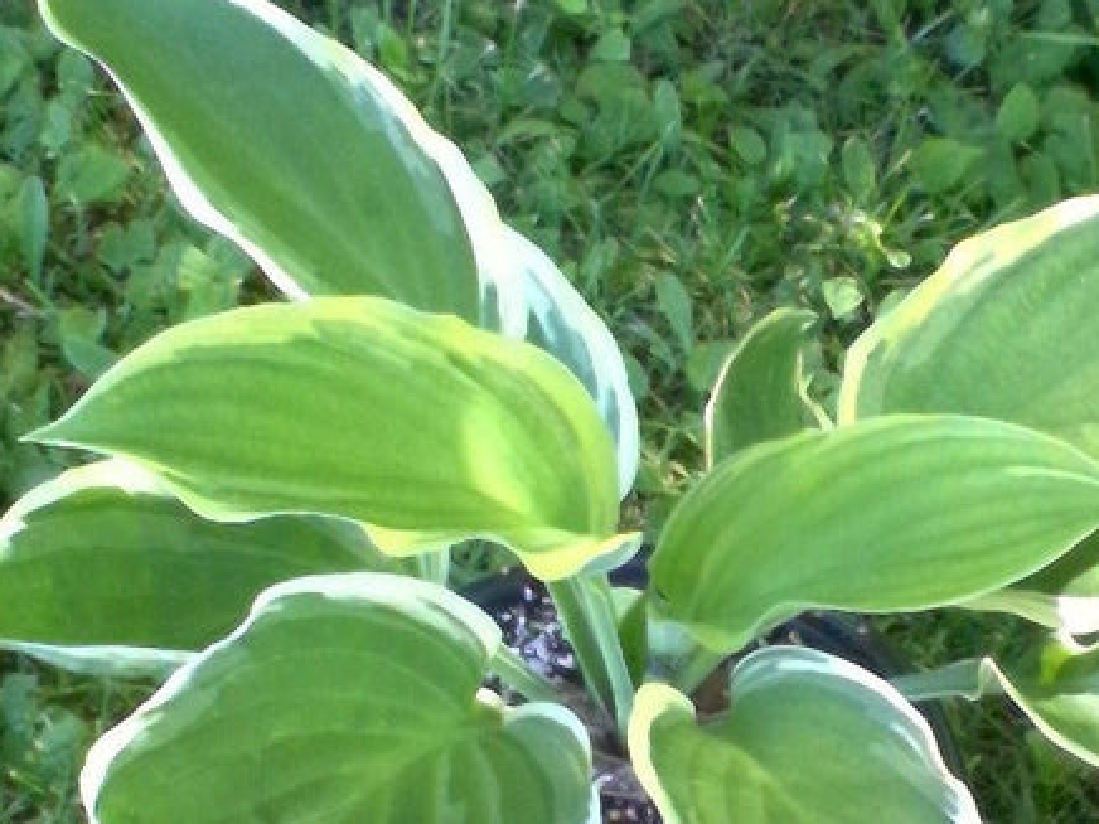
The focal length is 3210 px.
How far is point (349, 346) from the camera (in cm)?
73.5
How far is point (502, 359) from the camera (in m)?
0.747
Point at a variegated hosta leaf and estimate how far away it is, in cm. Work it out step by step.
Pixel: (366, 429)
Endpoints: (99, 384), (613, 469)
Span in the image = sqrt((613 - 99)**2 + (469 - 384)**2) = 521 px
Physical span ~ 12.0 cm
Distance = focal length * physical span / span in the image = 3210 * 12.0 / 521 = 73.9 cm
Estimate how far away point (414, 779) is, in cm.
77.8
